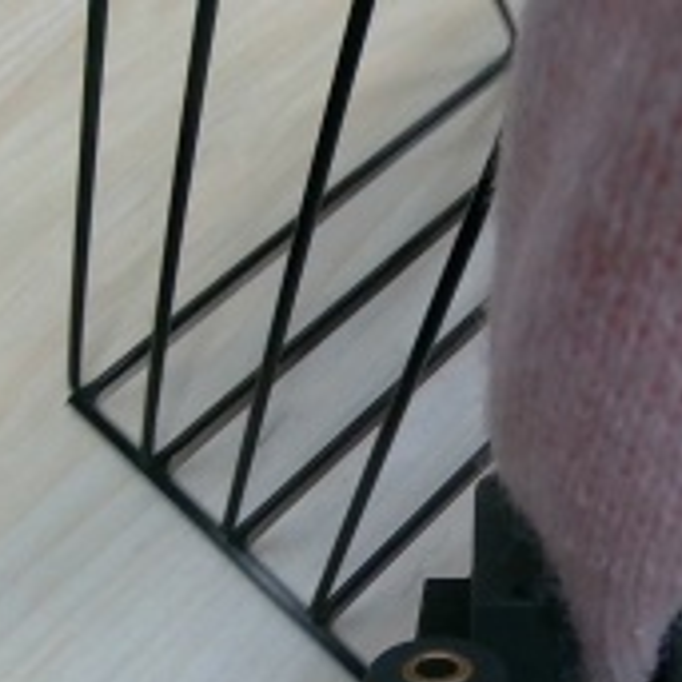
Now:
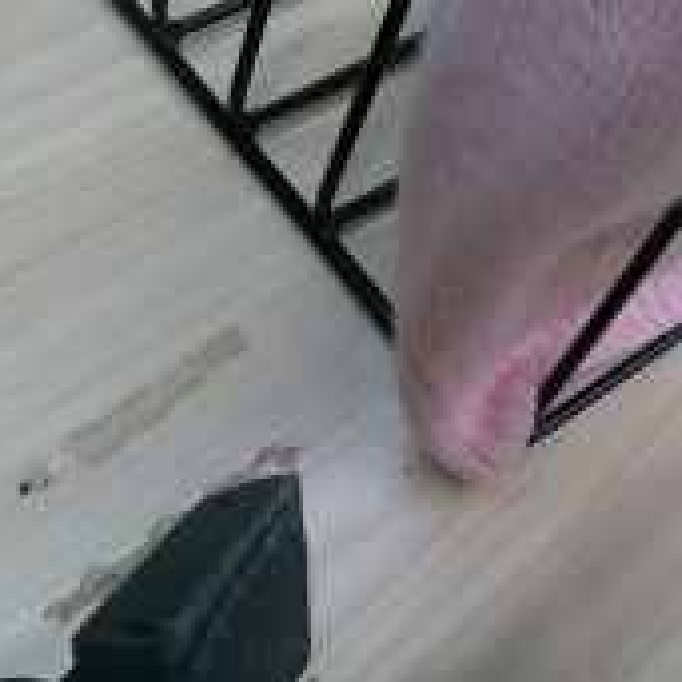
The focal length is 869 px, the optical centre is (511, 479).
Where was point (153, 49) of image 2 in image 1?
[143, 473]
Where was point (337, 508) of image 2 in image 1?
out of view
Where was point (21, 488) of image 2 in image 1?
out of view
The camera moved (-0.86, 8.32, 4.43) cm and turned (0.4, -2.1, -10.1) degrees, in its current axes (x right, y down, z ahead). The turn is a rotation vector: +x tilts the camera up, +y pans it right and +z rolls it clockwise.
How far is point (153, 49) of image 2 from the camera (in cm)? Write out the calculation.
Match in image 1: (143, 473)
Lens distortion: small
With the camera's turn undone = (143, 473) rotated by (-0.4, 2.1, 10.1) degrees = (186, 418)
Disparity in y = 418 - 49 = 369 px
Pixels from centre = 418 - 479 = -61 px
Depth = (focal length * move down - pixels from centre * move ahead) / disparity = (869 * 8.32 - (-61) * 4.43) / 369 = (7230.08 - (-270.23)) / 369 = 7500.31 / 369 = 20.3 cm
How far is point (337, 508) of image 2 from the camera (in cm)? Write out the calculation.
Match in image 1: out of view, so can't triangulate
Estimated depth ~ 16.4 cm
